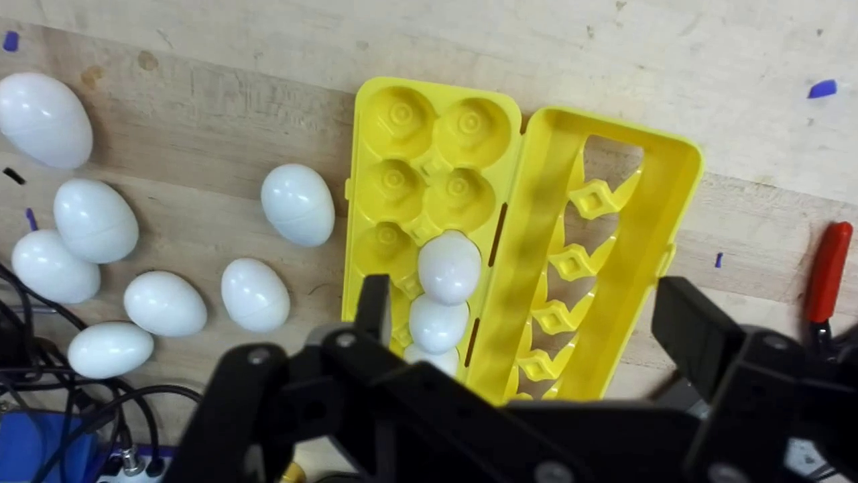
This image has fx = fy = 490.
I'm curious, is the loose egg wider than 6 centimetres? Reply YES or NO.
NO
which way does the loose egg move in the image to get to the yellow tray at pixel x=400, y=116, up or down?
up
